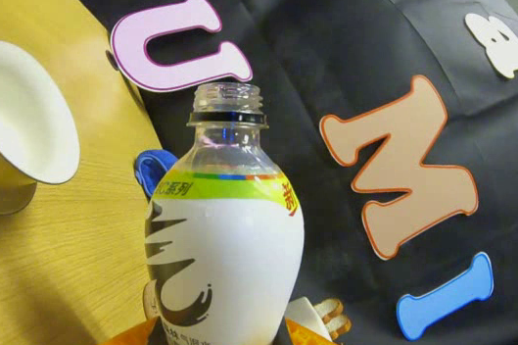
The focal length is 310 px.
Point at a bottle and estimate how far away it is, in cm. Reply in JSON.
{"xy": [224, 224], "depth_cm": 9.7}
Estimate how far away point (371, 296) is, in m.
0.62
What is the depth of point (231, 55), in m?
0.68
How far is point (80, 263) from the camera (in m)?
0.25
